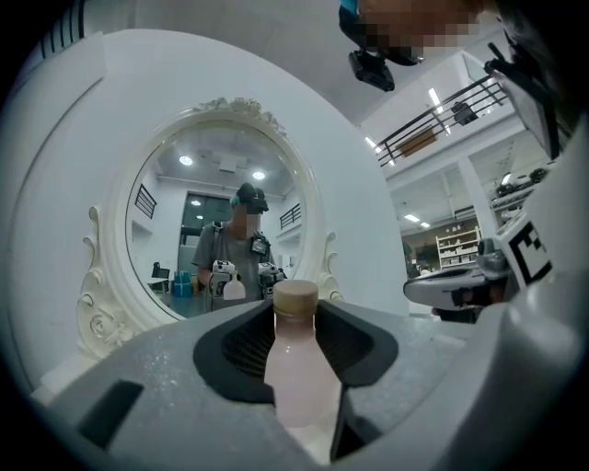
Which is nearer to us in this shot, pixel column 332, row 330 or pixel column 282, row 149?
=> pixel column 332, row 330
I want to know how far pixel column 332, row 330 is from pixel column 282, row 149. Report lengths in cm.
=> 48.6 cm
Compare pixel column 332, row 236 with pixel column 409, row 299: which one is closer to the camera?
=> pixel column 409, row 299
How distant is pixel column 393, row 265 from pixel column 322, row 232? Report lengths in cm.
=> 55.1 cm
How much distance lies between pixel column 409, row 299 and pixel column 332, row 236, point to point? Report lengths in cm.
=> 27.4 cm
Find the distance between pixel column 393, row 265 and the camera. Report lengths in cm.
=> 64.6 cm
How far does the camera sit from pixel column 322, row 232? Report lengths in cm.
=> 38.6 cm
